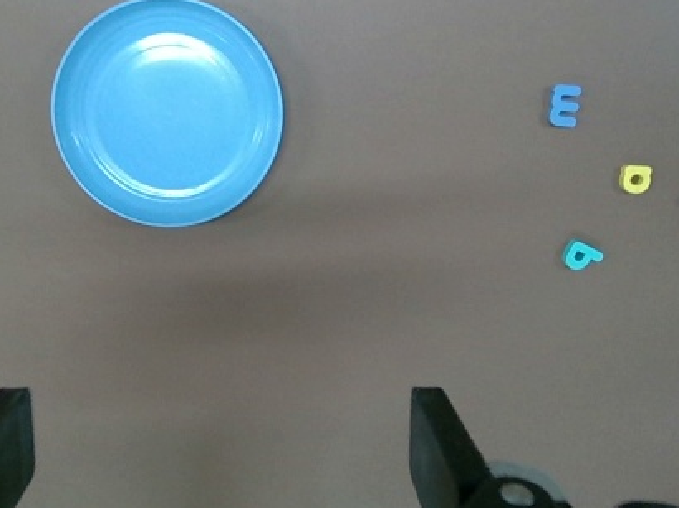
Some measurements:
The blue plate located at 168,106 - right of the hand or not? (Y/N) N
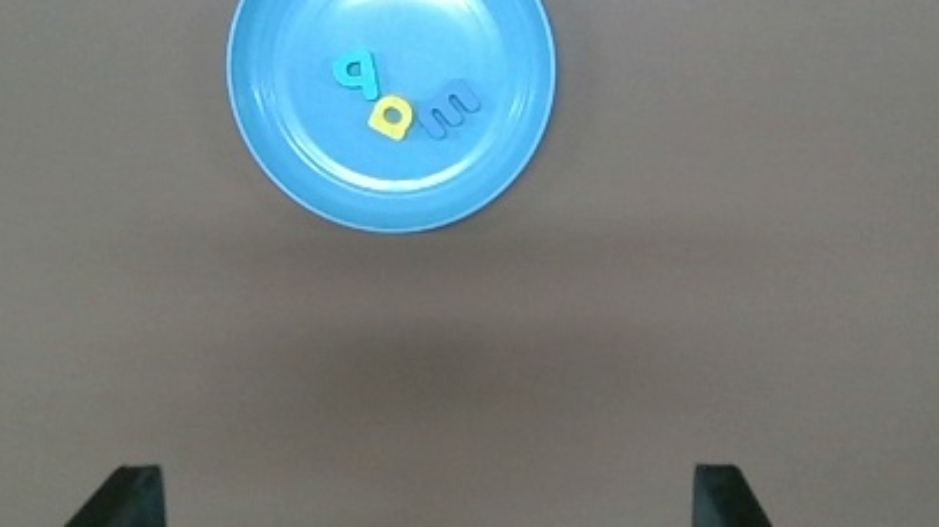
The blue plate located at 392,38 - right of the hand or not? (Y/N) N
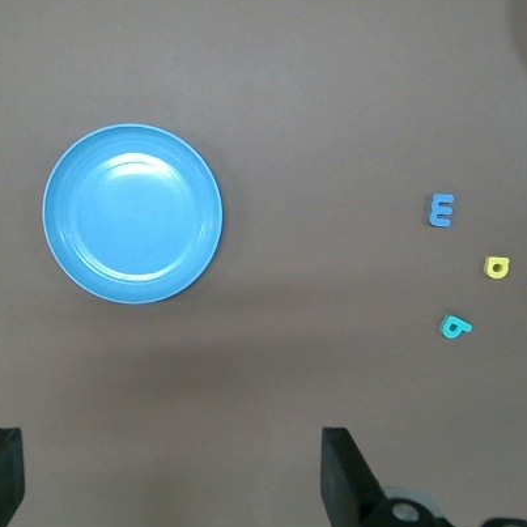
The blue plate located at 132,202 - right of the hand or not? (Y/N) N
